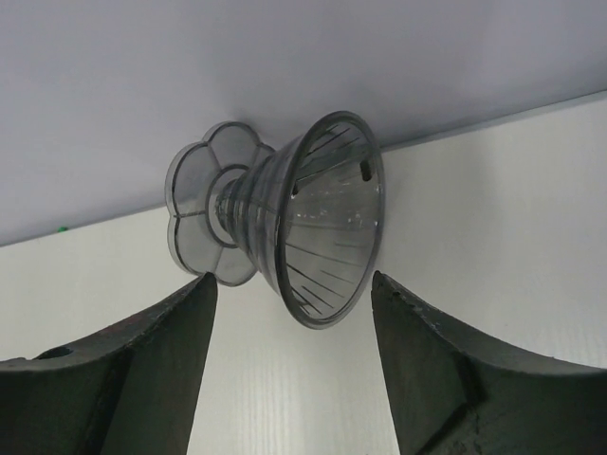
Camera distance of the spot at <389, 87>? A rough figure will do.
Answer:
~18 cm
Measure the straight-line distance from the spot at <312, 234> to the spot at <381, 270>. A rough figure will do.
Answer:
~5 cm
Range to the spot at <14, 111>? A rough figure will do.
Answer:
~19 cm
What is the distance between the camera and the spot at <594, 162>? A rough figure will do.
Answer:
~18 cm
Tell me the distance from the camera to the spot at <433, 127>. A rough figure will do.
Answer:
~22 cm
